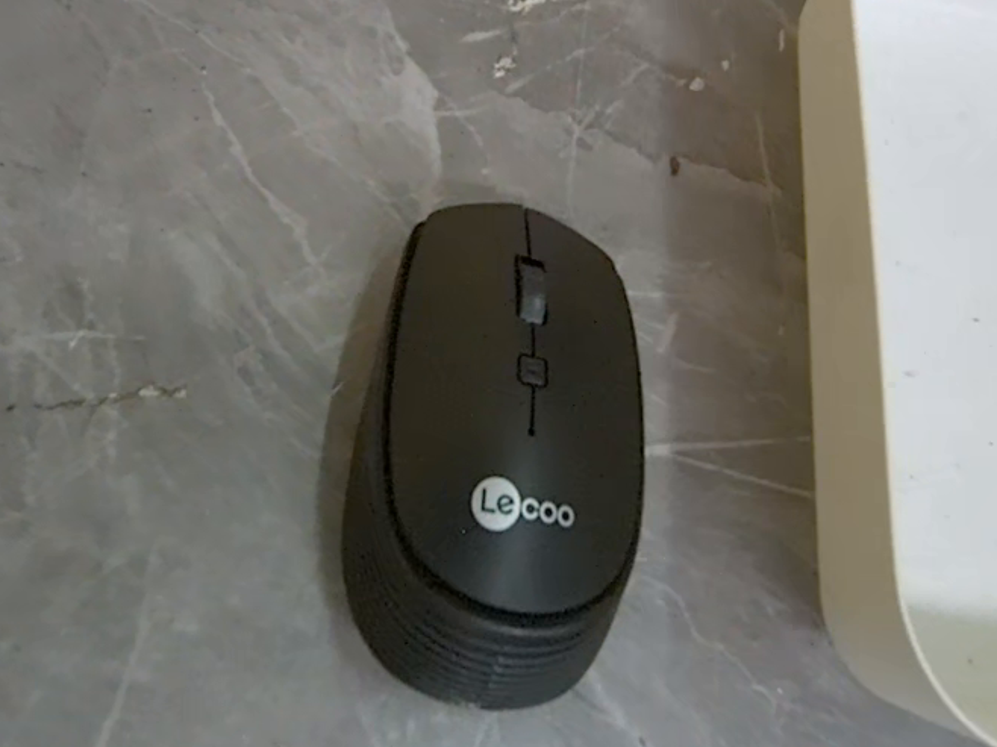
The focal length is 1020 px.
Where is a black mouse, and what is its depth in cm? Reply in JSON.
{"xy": [496, 458], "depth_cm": 19.4}
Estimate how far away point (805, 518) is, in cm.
24.7
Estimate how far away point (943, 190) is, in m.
0.282
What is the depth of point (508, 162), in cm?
25.5
